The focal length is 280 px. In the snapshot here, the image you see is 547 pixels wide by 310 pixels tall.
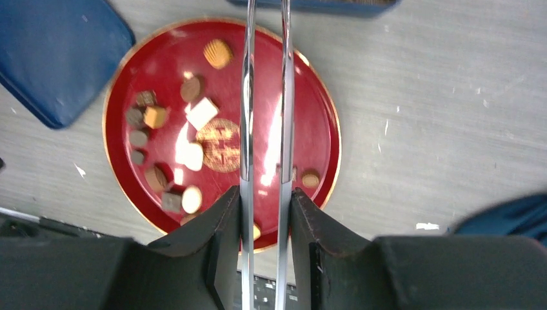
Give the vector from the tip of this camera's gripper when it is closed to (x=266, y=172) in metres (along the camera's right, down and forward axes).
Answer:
(-0.002, 0.001, 0.224)

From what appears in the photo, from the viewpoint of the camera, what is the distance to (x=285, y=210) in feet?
0.43

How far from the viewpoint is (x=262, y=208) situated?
39.1 cm

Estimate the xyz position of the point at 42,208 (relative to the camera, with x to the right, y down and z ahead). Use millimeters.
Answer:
(-367, 81, 445)

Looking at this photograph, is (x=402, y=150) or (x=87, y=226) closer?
(x=402, y=150)

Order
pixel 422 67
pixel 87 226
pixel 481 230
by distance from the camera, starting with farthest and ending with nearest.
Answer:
1. pixel 87 226
2. pixel 481 230
3. pixel 422 67

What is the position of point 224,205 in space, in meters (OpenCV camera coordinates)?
(-0.018, 0.019, 0.111)

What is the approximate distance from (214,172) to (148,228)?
0.15 meters

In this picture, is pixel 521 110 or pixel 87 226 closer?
pixel 521 110

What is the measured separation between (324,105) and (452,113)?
0.15m

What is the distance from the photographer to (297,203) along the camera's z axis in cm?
11.3

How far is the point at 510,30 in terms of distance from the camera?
0.29m

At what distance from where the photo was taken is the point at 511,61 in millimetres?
300

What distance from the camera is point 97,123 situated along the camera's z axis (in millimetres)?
384

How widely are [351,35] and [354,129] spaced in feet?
0.35

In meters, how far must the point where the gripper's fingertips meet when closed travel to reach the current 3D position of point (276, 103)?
0.21

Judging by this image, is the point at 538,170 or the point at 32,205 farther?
the point at 32,205

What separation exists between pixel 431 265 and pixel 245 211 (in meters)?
0.10

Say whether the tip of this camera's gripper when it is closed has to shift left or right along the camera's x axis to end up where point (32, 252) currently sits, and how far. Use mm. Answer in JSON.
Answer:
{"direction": "left", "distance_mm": 25}

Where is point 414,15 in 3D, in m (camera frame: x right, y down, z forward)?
(0.156, -0.154, 0.298)

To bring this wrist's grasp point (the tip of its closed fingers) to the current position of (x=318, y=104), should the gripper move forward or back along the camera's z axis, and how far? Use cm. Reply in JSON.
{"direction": "forward", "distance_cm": 18.8}

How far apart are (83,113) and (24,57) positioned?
0.325 feet

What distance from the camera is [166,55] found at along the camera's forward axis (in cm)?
34.0

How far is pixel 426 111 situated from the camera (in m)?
0.33

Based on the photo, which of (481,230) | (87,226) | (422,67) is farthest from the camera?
(87,226)

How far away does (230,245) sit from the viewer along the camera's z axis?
9.4 centimetres

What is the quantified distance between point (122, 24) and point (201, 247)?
0.36 meters
